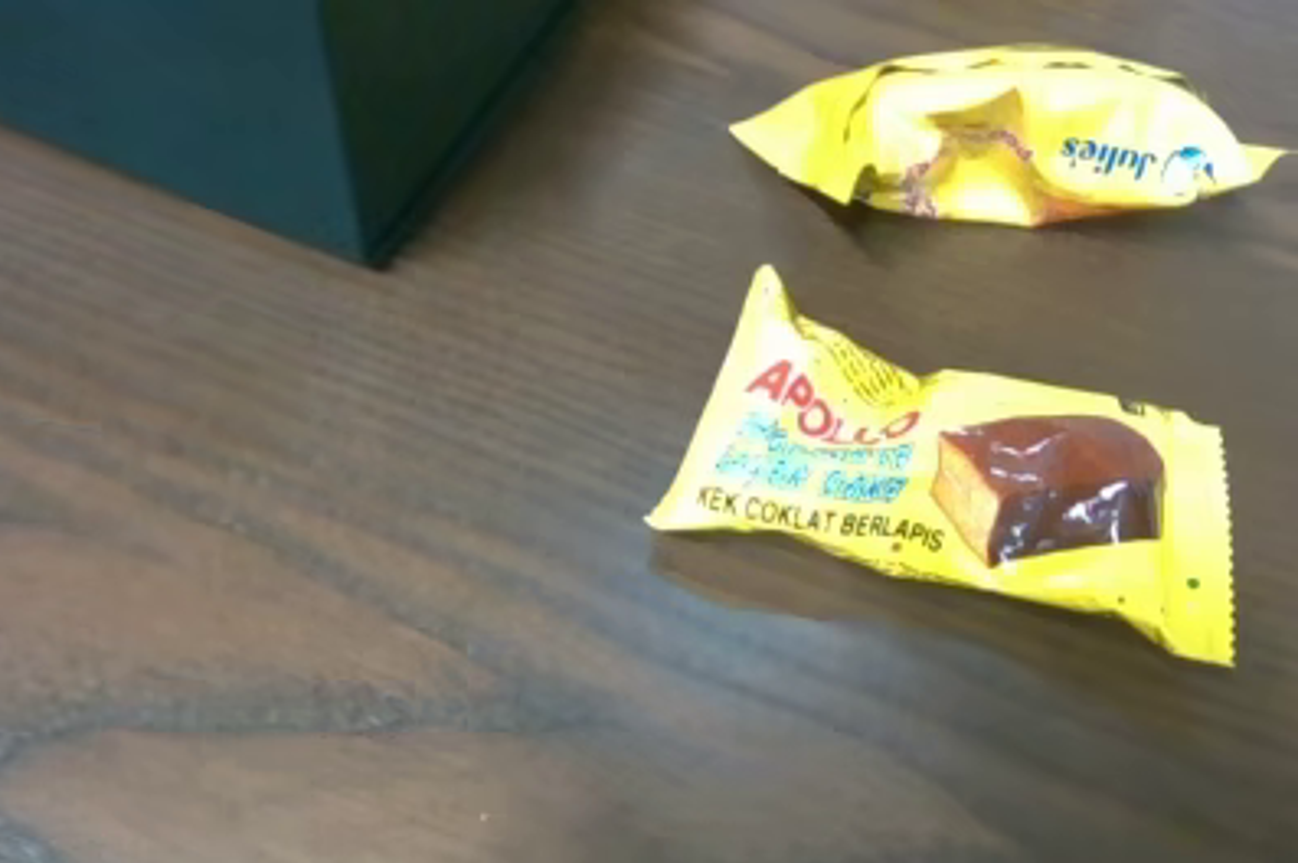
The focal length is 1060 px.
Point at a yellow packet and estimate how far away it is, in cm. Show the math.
Pixel: (1015, 488)
Edges: (711, 398), (1226, 524)
Apparent size = √((1226 - 711)² + (524 - 398)²) = 530 px
Physical size ≈ 10.2 cm
Distance from the camera = focal length · physical size / apparent size = 1060 · 10.2 / 530 = 20.4 cm
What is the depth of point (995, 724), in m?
0.200
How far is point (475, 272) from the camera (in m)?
0.233
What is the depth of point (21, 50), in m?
0.206
